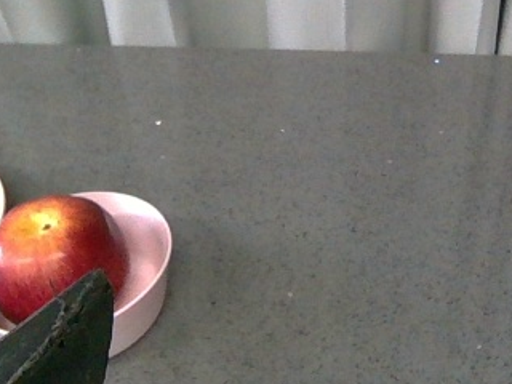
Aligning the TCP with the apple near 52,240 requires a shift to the left.
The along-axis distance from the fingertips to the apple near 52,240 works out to 20.3 centimetres.
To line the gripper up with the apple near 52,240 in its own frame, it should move 16.0 centimetres to the left and 15.3 centimetres down.
